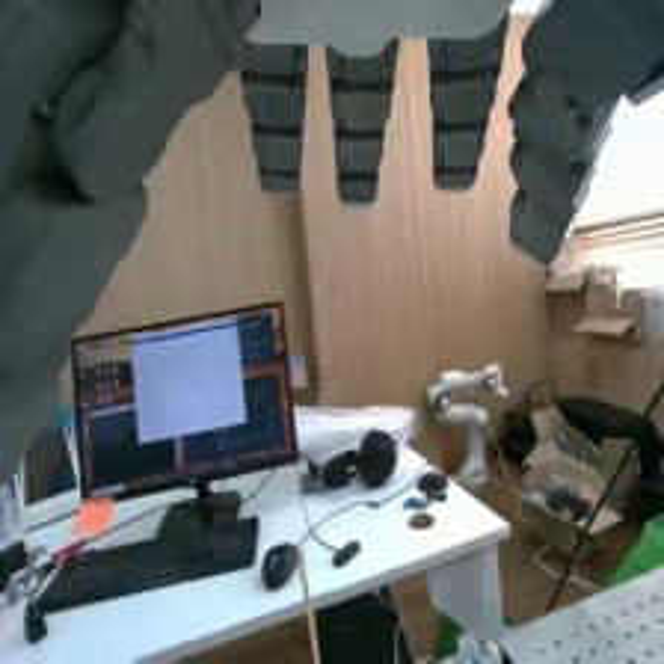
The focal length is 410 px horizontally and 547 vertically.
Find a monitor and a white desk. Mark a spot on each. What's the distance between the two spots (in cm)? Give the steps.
Monitor: at (185, 401), depth ≈ 103.7 cm
White desk: at (398, 540), depth ≈ 83.9 cm
Difference in the image plane ≈ 55.0 cm
Depth difference = 103.7 − 83.9 = 19.8 cm
Straight-line distance = √(difference in the image plane² + depth difference²) = √(55.0² + 19.8²) = 58.5 cm
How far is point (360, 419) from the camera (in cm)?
120.3
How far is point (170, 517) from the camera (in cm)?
104.2
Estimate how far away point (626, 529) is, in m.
2.187
